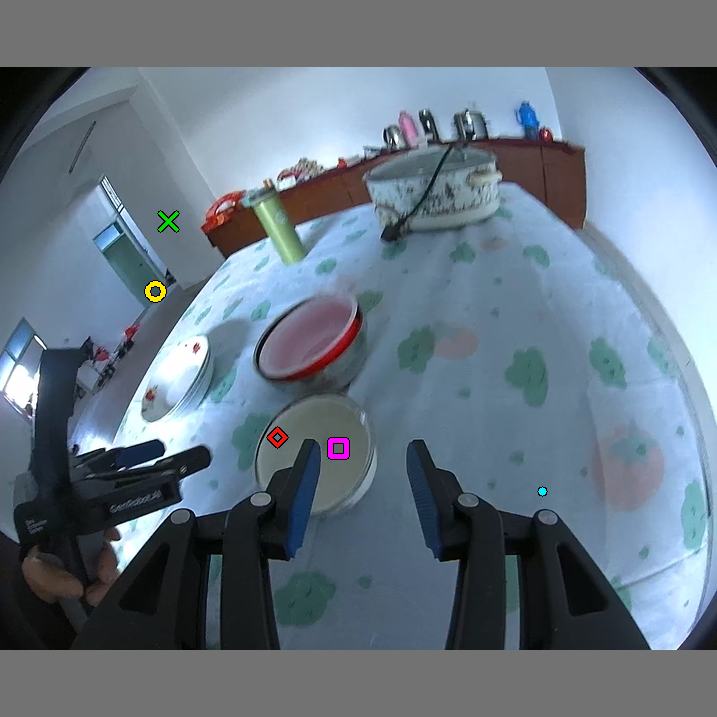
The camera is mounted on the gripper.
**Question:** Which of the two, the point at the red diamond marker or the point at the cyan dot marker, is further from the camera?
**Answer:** the point at the red diamond marker

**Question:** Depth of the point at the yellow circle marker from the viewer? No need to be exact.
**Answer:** about 476 centimeters

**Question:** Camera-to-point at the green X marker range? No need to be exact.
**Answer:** about 260 centimeters

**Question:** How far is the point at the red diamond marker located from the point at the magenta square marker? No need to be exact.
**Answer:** about 6 centimeters

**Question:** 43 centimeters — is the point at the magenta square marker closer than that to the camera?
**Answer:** yep

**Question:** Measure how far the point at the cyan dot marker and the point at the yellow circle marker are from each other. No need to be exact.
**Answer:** about 697 centimeters

